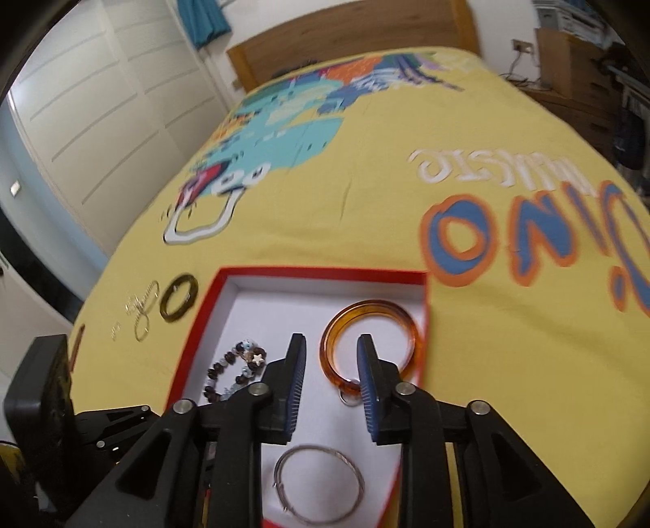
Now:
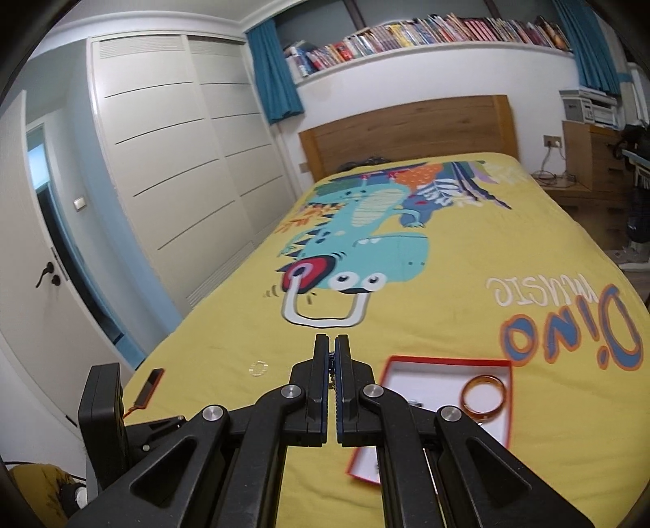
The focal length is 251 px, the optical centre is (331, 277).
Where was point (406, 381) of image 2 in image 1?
[248, 308]
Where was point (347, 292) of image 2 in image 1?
[224, 193]
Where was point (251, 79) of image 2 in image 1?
[173, 10]
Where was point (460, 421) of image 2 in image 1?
on the gripper
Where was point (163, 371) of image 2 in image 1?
[84, 326]
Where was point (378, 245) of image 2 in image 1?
[281, 137]
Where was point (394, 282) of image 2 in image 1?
[277, 169]
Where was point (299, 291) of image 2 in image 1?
[185, 206]
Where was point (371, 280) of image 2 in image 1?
[254, 174]
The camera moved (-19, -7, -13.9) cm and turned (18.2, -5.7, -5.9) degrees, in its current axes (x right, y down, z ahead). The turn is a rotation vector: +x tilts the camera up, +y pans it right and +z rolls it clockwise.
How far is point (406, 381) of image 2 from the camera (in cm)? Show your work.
Same point in image 1: (248, 308)
Lens distortion: too large to triangulate
Depth ≈ 37.2 cm
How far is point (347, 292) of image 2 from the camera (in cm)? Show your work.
Same point in image 1: (224, 193)
Lens distortion: too large to triangulate
Depth ≈ 62.8 cm
